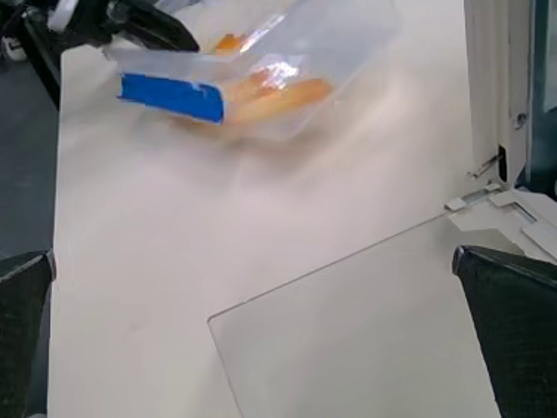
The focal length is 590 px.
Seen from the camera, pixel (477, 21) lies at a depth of 9 in.
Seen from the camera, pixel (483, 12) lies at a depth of 9 in.
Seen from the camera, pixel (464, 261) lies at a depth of 4 in.
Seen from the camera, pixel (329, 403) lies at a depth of 9 in.
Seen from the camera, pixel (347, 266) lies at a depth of 12 in.
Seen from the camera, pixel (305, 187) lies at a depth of 14 in.
